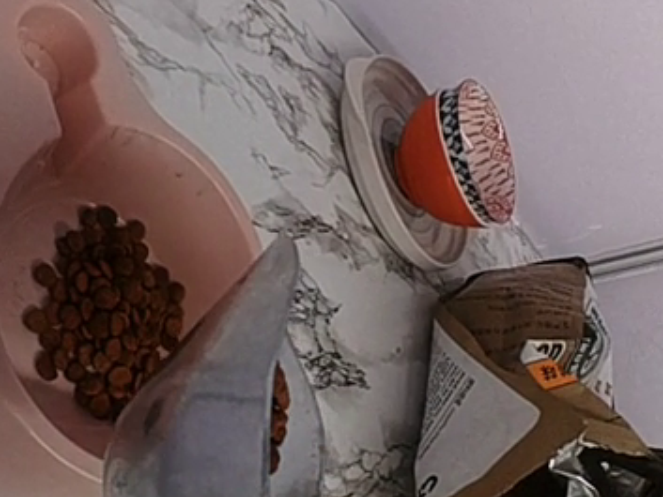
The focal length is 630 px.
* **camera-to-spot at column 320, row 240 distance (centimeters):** 40.4
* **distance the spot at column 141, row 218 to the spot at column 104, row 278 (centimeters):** 3.6
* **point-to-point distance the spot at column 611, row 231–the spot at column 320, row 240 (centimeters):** 67.0
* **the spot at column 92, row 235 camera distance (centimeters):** 23.8
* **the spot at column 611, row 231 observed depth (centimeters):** 91.2
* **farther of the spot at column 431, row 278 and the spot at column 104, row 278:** spot at column 431, row 278
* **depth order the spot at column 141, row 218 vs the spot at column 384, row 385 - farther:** spot at column 384, row 385
